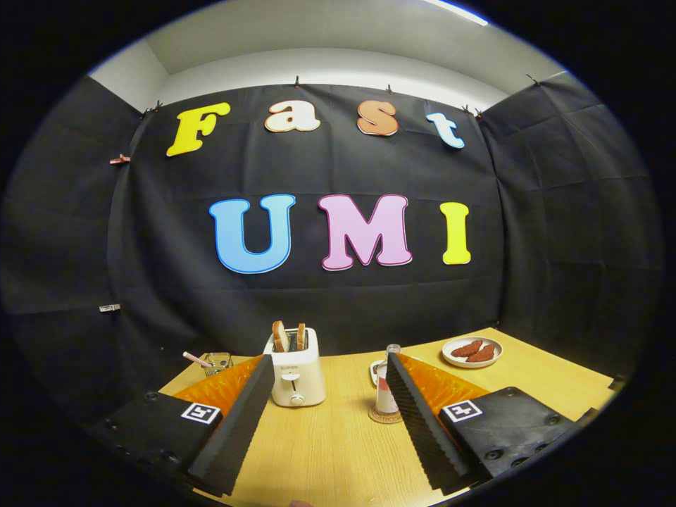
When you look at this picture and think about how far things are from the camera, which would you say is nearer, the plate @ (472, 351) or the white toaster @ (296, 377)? Looks like the white toaster.
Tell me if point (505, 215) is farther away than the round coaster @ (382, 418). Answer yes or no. Yes
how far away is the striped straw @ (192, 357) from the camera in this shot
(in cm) I'd say 39.5 centimetres.
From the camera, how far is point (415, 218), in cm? Looks like 86.3 centimetres.
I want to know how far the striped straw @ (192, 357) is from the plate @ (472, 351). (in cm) Roughly 76.6 centimetres in a straight line.
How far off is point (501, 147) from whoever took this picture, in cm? Approximately 94.0 centimetres.
